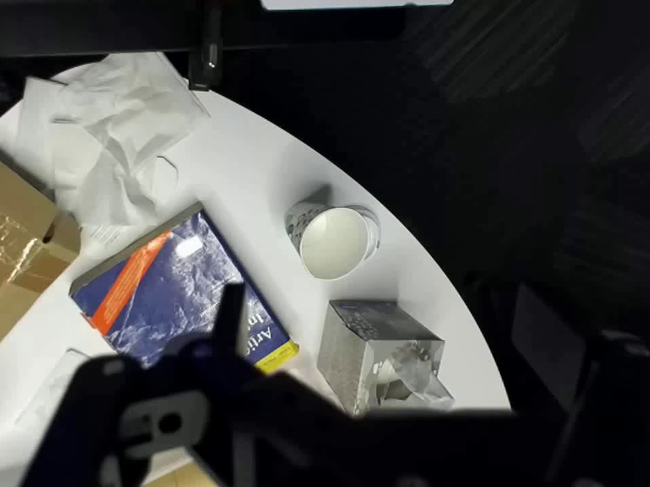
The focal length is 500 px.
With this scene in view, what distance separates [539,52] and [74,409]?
5.867 ft

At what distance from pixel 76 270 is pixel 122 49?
0.923 feet

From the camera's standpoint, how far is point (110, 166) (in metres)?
0.546

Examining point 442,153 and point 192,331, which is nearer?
point 192,331

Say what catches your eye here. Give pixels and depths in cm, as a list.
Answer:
- book [166,291]: 58.4 cm

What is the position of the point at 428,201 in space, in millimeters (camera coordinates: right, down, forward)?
(332, -135, 1638)

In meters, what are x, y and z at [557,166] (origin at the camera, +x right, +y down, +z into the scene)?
(0.787, -0.264, 1.763)

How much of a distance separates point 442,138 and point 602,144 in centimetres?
62.3

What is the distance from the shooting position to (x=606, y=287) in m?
2.005

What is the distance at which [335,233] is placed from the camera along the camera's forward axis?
62.9cm

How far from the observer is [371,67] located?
143.6 centimetres

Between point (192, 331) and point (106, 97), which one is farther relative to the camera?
point (192, 331)

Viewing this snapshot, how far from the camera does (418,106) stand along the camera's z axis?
152.3 cm

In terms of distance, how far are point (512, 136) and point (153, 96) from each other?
1.385 m

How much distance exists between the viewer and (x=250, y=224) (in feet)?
2.112

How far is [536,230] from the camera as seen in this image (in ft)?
5.956

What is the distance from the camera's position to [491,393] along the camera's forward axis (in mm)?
874

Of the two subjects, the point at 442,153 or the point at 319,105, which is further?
the point at 442,153
